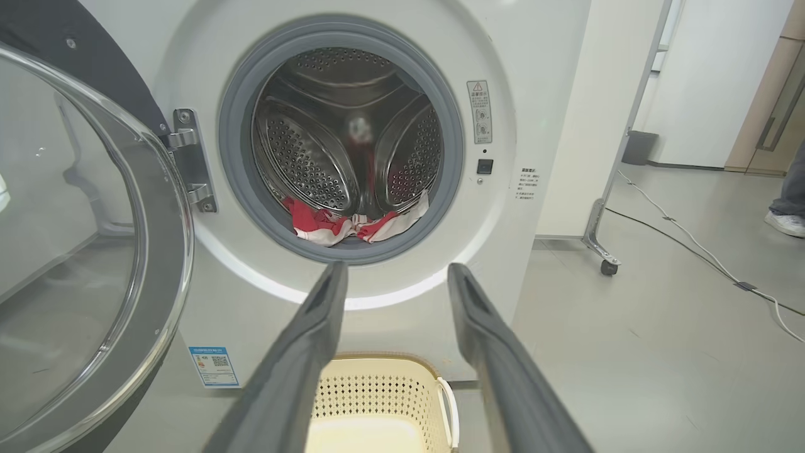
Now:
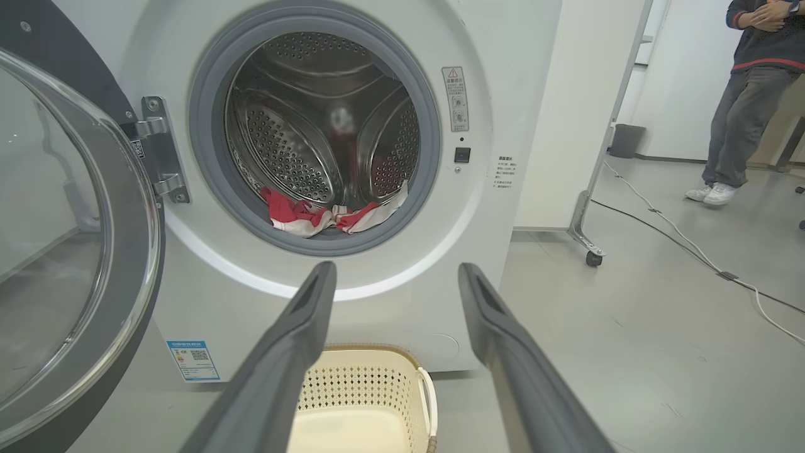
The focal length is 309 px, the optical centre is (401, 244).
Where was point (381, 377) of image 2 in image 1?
[399, 386]
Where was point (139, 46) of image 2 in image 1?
[172, 60]
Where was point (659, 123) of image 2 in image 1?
[672, 129]
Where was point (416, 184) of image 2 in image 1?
[438, 194]
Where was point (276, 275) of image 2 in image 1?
[298, 284]
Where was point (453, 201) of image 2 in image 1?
[474, 211]
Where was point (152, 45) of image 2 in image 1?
[185, 59]
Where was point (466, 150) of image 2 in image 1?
[489, 161]
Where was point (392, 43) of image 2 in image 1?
[418, 57]
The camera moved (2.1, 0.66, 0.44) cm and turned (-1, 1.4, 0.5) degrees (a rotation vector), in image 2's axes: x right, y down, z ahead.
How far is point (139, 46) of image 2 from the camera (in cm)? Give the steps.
In image 1: (172, 60)
Lens distortion: too large to triangulate
Depth ≈ 34.9 cm
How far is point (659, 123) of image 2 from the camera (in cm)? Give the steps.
In image 1: (672, 129)
Lens distortion: too large to triangulate
Depth ≈ 289.9 cm
